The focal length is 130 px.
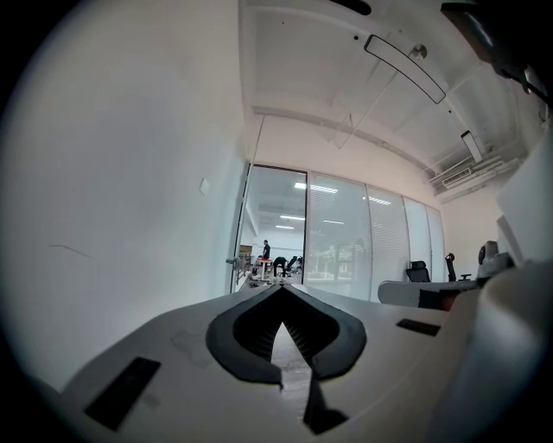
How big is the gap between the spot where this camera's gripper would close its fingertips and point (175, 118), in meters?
0.68

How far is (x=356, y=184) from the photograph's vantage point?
6.601ft

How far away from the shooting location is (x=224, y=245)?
1.34m

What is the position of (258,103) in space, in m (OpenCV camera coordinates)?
(-0.320, -1.926, 1.720)

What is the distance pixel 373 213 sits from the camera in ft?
6.33

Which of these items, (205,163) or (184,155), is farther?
(205,163)

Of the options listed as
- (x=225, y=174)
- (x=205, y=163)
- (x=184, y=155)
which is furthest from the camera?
(x=225, y=174)

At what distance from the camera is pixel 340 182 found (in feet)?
6.49

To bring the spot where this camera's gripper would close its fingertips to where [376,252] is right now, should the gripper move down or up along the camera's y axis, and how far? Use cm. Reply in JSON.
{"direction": "down", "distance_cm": 45.6}

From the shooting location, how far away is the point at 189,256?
67.2cm

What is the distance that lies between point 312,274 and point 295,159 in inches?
67.37

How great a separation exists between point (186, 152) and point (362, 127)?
2.82 m

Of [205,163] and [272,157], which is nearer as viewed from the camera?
[205,163]

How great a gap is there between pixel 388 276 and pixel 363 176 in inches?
71.25

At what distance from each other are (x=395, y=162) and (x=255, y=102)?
10.568 ft

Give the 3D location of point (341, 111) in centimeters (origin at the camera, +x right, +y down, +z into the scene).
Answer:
(109.2, -188.4, 173.8)

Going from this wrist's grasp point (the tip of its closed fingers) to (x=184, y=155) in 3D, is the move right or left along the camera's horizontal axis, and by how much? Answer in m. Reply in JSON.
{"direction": "left", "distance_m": 0.451}

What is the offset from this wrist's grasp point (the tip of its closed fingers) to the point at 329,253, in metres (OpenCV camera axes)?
(0.704, 0.399, 1.611)

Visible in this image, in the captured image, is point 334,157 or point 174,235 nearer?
point 174,235

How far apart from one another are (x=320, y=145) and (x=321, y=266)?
1.99 metres

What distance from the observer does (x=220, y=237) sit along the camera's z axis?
1223 millimetres

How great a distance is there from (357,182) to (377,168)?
2.429 feet

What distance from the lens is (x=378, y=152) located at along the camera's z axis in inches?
89.71

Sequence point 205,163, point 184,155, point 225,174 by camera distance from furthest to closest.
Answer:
point 225,174 → point 205,163 → point 184,155

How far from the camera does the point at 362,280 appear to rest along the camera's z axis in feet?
5.51

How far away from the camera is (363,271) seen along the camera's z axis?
1710 mm

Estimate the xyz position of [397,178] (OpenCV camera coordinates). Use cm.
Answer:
(261.5, -91.6, 220.5)
